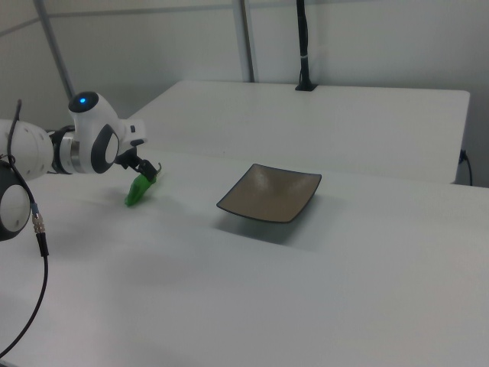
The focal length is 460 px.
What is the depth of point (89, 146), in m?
1.015
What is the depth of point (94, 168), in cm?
103.1
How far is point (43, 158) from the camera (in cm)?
81.2
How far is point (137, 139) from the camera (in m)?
1.150
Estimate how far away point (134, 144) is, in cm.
116.5
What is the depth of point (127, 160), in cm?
121.1
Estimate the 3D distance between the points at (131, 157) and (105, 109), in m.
0.192
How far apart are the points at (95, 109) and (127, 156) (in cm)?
19.9
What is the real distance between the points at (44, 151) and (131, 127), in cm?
36.4
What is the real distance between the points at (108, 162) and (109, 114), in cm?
11.2
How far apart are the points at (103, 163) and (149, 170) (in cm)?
22.0
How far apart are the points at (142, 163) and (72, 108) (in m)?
0.258
